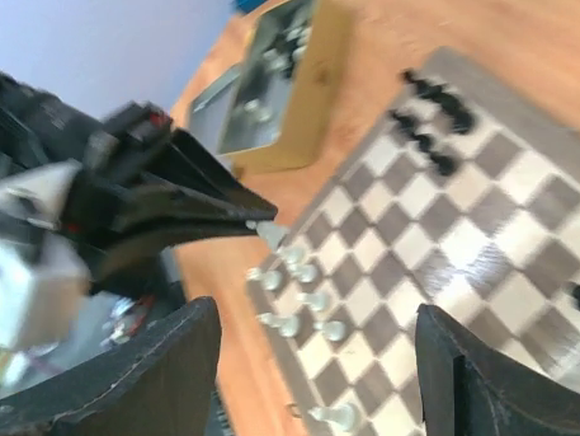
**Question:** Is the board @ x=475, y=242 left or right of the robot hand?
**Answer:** Right.

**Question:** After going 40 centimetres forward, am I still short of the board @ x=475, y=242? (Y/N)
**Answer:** N.

